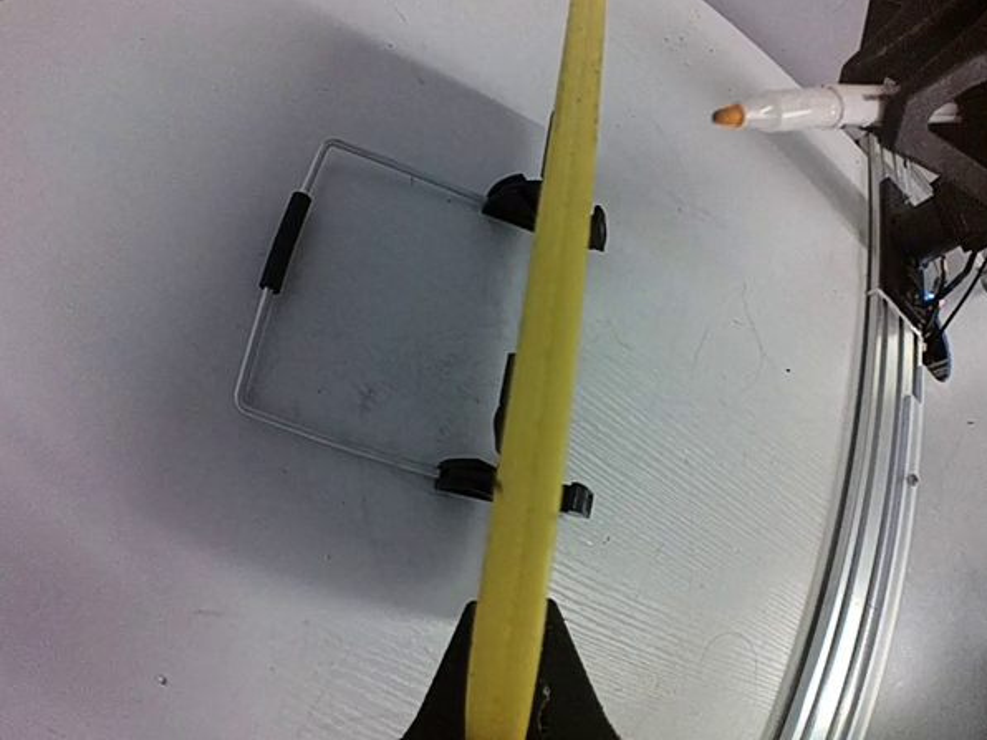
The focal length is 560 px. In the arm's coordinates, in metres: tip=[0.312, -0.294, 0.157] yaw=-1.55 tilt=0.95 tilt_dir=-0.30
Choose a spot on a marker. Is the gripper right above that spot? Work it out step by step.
Marker: pixel (825, 106)
Going straight down, the gripper lands at: (374, 589)
Gap right in the picture ≈ 0.044 m
Gap up in the picture ≈ 0.091 m
Picture right, in the arm's axes = (cos(yaw), sin(yaw)) = (cos(-1.55), sin(-1.55)) = (0.021, -1.000)
Picture up, in the arm's axes = (-sin(yaw), cos(yaw)) = (1.000, 0.021)
Move = gap right × picture right + gap up × picture up = 0.044 × (0.021, -1.000) + 0.091 × (1.000, 0.021) = (0.092, -0.042) m
New position = tip + move = (0.312, -0.294) + (0.092, -0.042) = (0.404, -0.336) m
Distance to move = √(0.092² + (-0.042)²) = 0.101 m
Lined up (within 0.02 m)? 0.101 ≥ 0.02, so no
